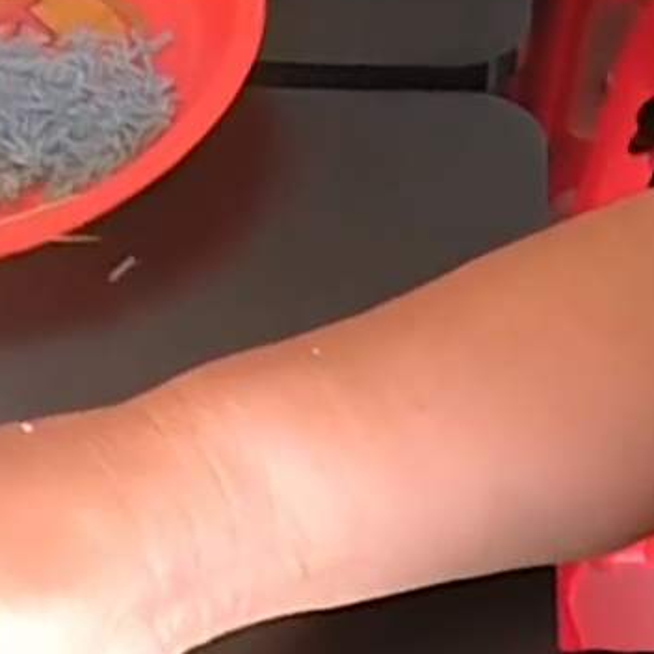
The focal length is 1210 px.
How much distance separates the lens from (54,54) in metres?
0.47

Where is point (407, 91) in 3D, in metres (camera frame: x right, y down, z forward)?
(0.031, -0.091, 0.472)

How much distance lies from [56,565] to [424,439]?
0.09 metres

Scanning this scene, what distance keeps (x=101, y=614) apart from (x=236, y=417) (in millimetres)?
49

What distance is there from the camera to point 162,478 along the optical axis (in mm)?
229

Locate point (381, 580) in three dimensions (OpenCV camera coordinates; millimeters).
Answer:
(13, 58, 281)

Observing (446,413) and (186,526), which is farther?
(446,413)

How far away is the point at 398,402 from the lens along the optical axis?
10.43 inches

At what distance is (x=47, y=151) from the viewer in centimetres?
43.7

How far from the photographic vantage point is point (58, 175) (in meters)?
0.43

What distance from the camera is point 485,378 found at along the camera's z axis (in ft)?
0.91

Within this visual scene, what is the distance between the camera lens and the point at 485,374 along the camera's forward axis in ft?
0.91

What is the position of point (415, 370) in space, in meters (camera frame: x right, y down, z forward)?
(0.020, 0.010, 0.274)

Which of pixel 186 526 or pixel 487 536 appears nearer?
pixel 186 526

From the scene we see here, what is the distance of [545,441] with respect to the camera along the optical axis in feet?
0.92

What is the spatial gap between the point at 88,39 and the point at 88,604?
30.9cm

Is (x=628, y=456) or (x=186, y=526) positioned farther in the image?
(x=628, y=456)

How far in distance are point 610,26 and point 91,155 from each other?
42.26 inches

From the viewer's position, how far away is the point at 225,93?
0.43 m

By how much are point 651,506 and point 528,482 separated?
0.129ft
